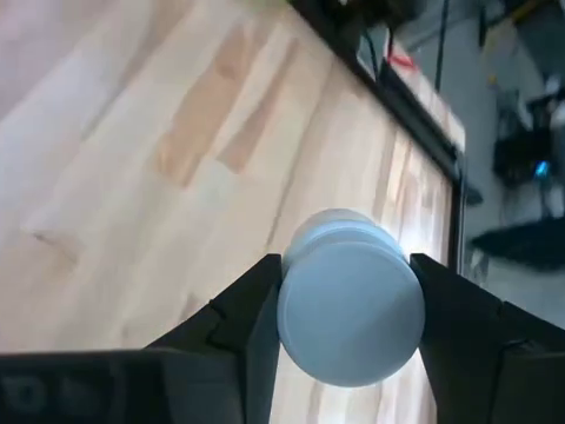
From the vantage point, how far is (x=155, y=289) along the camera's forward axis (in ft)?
1.039

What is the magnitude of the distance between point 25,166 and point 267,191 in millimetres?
212

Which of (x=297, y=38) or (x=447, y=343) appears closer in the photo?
(x=447, y=343)

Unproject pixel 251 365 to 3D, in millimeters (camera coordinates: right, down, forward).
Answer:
(-5, 27, 67)

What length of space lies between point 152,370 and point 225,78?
1.352 ft

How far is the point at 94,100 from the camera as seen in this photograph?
1.053ft

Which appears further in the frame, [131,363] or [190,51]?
[190,51]

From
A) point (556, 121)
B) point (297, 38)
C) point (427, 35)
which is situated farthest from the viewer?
point (556, 121)

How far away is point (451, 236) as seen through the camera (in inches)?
25.87

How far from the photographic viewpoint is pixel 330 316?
87 millimetres

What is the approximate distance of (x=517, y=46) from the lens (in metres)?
3.932

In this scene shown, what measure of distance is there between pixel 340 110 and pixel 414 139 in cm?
19.0

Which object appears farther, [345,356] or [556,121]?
[556,121]

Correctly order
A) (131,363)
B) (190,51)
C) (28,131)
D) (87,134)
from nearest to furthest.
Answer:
(131,363) < (28,131) < (87,134) < (190,51)

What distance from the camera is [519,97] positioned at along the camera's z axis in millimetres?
3792

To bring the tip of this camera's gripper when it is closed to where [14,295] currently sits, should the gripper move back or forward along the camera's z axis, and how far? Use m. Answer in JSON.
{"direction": "forward", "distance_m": 0.152}

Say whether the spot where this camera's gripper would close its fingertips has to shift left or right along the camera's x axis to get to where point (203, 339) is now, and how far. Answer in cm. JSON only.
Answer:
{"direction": "left", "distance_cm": 3.3}

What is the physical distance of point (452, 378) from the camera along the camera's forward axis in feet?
0.244

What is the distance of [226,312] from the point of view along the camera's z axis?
7.2 centimetres

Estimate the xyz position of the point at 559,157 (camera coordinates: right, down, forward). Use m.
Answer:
(2.235, -0.442, 2.878)

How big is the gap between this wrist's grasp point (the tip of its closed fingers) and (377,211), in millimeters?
442

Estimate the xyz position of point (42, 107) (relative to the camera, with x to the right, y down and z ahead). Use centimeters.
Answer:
(-17.6, -7.7, 29.5)

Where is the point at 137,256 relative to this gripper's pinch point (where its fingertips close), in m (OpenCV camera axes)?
(-0.134, 0.017, 0.206)

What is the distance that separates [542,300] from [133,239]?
12.331ft

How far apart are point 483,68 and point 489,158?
1049mm

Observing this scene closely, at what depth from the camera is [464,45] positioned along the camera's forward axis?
3.344 m

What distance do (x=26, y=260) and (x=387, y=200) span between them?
1.437ft
